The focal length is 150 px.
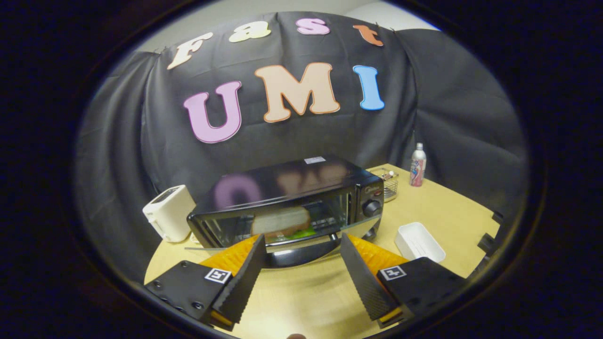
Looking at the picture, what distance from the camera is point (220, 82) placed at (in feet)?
1.67

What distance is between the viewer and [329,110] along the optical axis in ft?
2.21

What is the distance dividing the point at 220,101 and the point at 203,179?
45.1 cm

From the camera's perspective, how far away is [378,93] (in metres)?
0.68

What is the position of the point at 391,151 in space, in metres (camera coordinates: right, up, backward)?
(0.538, 0.172, -0.839)

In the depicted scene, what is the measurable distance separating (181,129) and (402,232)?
3.187 ft

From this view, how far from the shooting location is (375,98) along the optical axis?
2.247 feet

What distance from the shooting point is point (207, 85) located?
0.50 m

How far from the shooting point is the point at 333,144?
0.75 metres

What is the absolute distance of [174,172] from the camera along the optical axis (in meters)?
0.62

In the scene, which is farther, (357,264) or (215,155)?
(215,155)

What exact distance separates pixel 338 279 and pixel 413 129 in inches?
42.73

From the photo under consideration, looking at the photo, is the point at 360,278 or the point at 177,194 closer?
the point at 360,278

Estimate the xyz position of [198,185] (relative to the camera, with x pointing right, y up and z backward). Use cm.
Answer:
(-56.5, -6.2, -68.2)

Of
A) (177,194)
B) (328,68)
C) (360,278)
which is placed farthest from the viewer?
(328,68)

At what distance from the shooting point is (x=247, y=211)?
20.7 cm

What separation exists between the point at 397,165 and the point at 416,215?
2.074 feet

